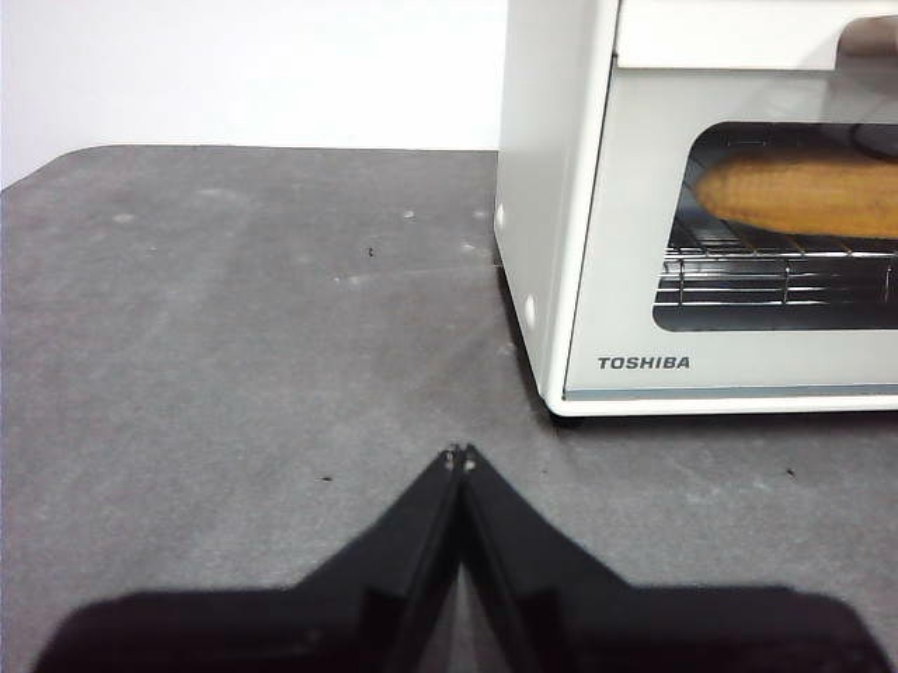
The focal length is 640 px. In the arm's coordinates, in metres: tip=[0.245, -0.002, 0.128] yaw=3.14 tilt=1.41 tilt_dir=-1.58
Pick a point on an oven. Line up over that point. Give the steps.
Oven: at (639, 300)
Where the gripper would land: below the image
Offset right in the image ≈ 0.074 m
Offset up in the image ≈ 0.143 m
Image right, in the arm's axes = (cos(yaw), sin(yaw)) = (cos(3.14), sin(3.14)) = (-1.000, 0.002)
Image up, in the arm's axes = (-sin(yaw), cos(yaw)) = (-0.002, -1.000)
Move = offset right × image right + offset up × image up = 0.074 × (-1.000, 0.002) + 0.143 × (-0.002, -1.000) = (-0.074, -0.143) m
Target = tip + move = (0.245, -0.002) + (-0.074, -0.143) = (0.171, -0.145) m
Length of the move = √((-0.074)² + (-0.143)²) = 0.161 m
Lined up before moving (within 0.02 m)? 0.161 ≥ 0.02, so no
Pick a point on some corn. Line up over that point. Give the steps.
Corn: at (800, 194)
Where the gripper would land: below the image
Offset right in the image ≈ 0.129 m
Offset up in the image ≈ 0.145 m
Image right, in the arm's axes = (cos(yaw), sin(yaw)) = (cos(3.14), sin(3.14)) = (-1.000, 0.002)
Image up, in the arm's axes = (-sin(yaw), cos(yaw)) = (-0.002, -1.000)
Move = offset right × image right + offset up × image up = 0.129 × (-1.000, 0.002) + 0.145 × (-0.002, -1.000) = (-0.129, -0.145) m
Target = tip + move = (0.245, -0.002) + (-0.129, -0.145) = (0.116, -0.147) m
Length of the move = √((-0.129)² + (-0.145)²) = 0.194 m
Lined up before moving (within 0.02 m)? 0.194 ≥ 0.02, so no
